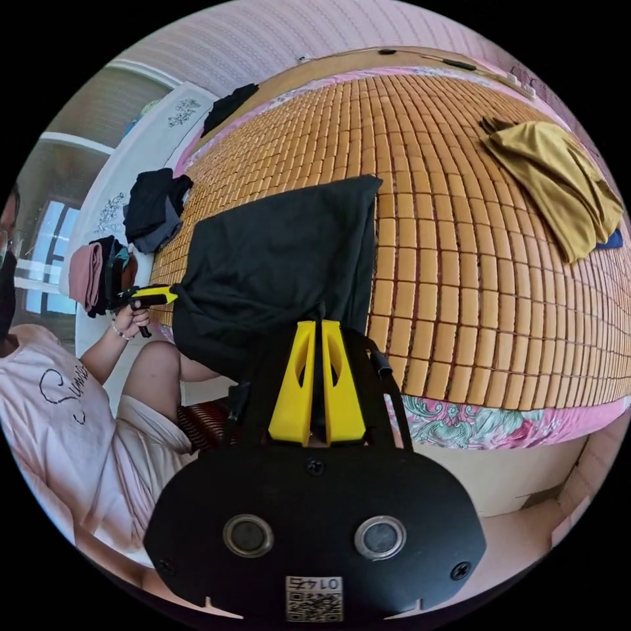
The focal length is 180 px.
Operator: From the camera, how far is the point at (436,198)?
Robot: 0.164 m
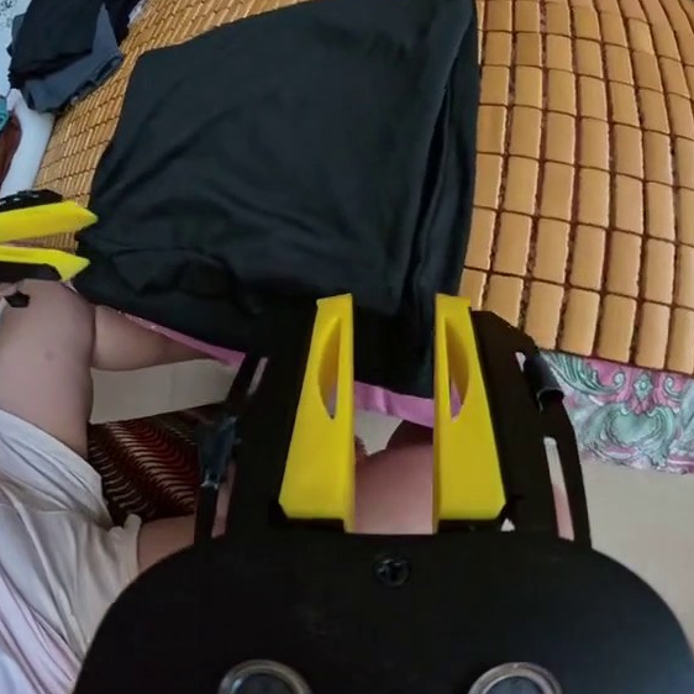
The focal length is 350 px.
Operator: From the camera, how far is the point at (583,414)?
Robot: 0.178 m
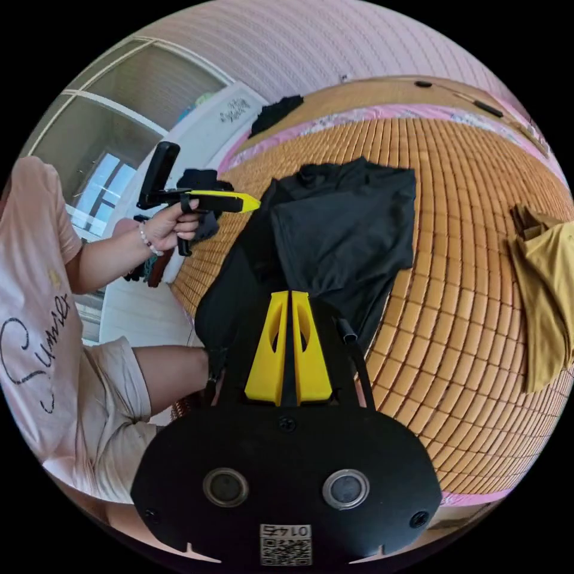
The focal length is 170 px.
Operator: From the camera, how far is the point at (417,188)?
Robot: 0.211 m
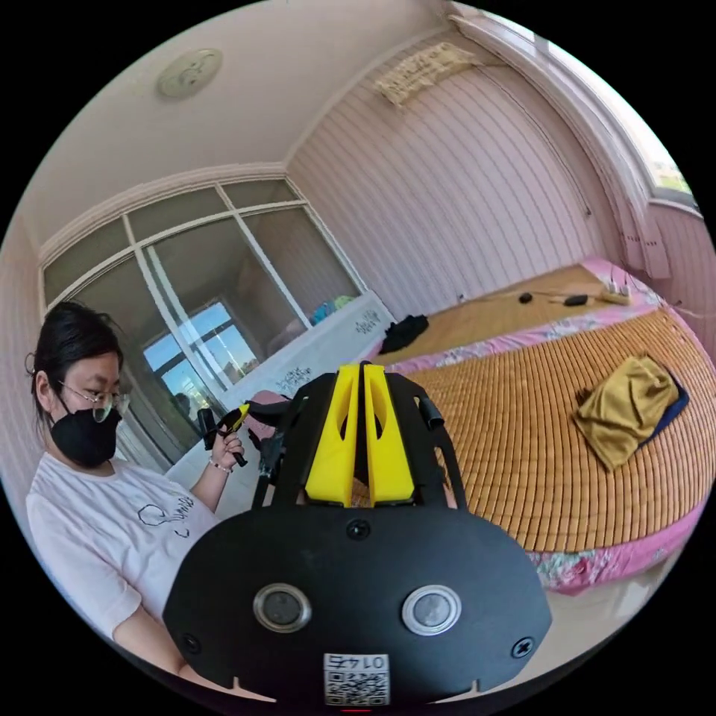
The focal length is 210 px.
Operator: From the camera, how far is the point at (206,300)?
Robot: 1.255 m
